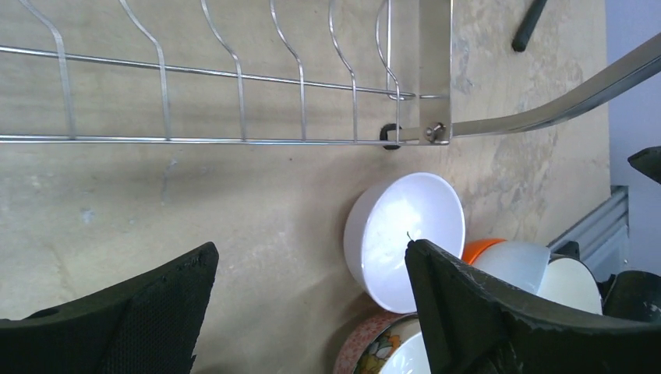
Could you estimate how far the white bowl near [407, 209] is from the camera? 312 mm
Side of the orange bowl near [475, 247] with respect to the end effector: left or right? right
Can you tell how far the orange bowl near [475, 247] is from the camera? 305 mm
